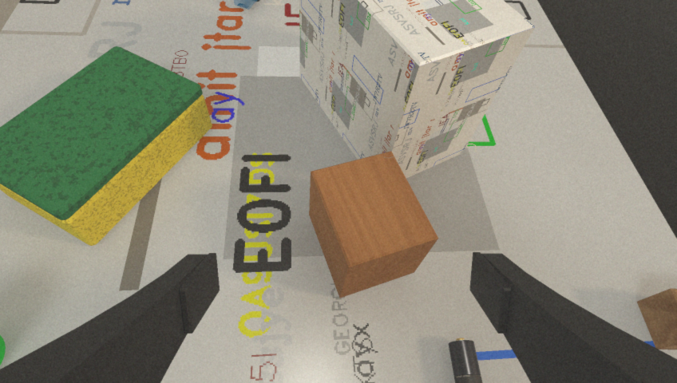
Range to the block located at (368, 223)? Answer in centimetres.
14.8 centimetres.
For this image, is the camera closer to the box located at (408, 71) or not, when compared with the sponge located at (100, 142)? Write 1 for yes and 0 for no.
1
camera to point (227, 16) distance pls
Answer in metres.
0.272 metres.
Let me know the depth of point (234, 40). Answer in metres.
0.258 metres.
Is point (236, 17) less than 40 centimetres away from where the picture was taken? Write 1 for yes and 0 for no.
1
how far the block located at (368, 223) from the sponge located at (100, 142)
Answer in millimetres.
122 millimetres.
